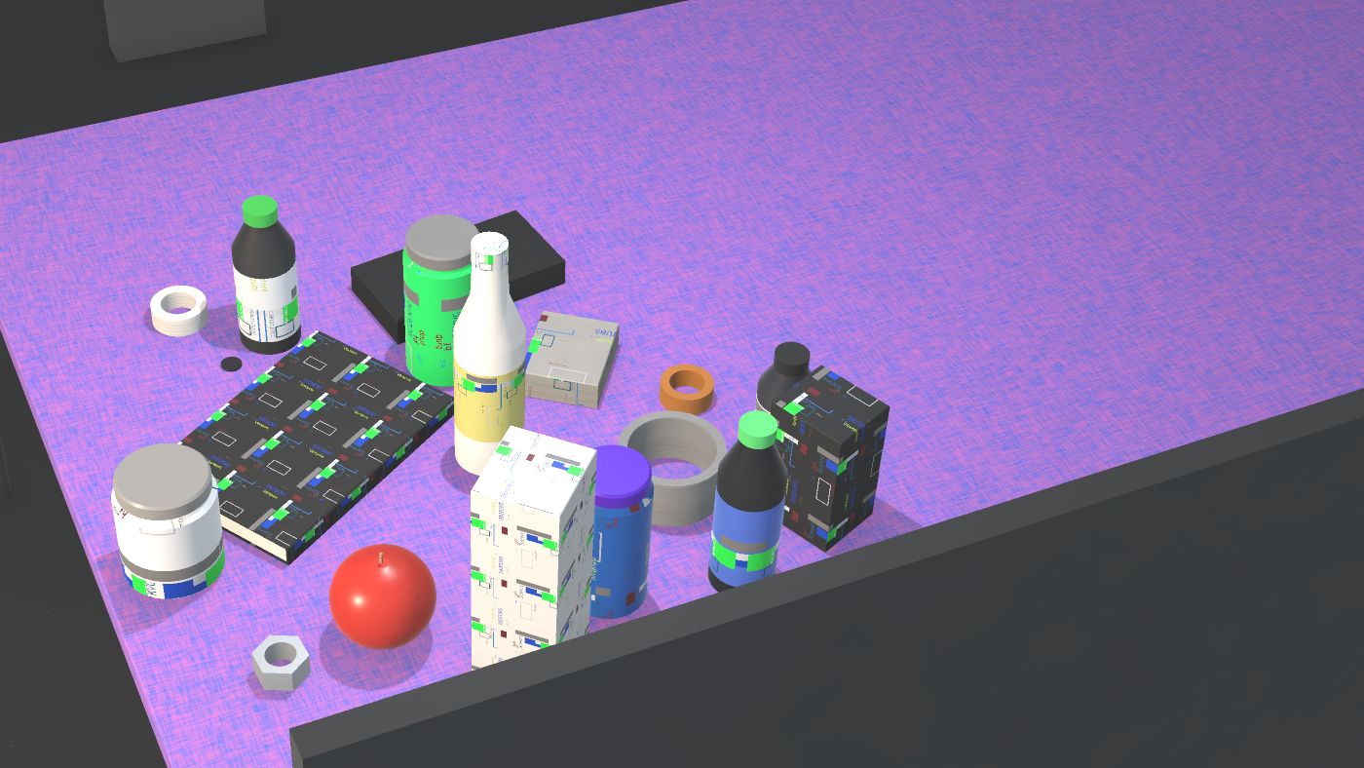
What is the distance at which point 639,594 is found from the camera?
177.1cm

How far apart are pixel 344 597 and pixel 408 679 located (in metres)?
0.084

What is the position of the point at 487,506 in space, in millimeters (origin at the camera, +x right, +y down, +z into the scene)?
(-140, 88, 1587)

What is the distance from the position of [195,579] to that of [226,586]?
0.033m

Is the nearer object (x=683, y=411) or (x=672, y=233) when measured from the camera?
(x=683, y=411)

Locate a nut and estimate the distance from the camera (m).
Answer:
(283,673), 1.691 m

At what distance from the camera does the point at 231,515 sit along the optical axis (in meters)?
1.815

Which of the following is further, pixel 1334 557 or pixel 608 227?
pixel 608 227

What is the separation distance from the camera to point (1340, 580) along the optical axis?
137.0 cm

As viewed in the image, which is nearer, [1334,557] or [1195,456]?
[1195,456]

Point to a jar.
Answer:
(435, 293)

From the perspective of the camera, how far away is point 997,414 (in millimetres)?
1992

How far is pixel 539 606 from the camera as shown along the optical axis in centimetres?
163.8

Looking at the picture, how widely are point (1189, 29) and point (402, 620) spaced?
1266mm

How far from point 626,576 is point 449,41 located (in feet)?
6.546

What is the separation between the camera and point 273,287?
1944 mm

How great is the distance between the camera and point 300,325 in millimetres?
2009

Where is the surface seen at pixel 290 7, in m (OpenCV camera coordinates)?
(-0.644, -0.619, 3.626)

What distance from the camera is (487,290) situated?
1.775 meters
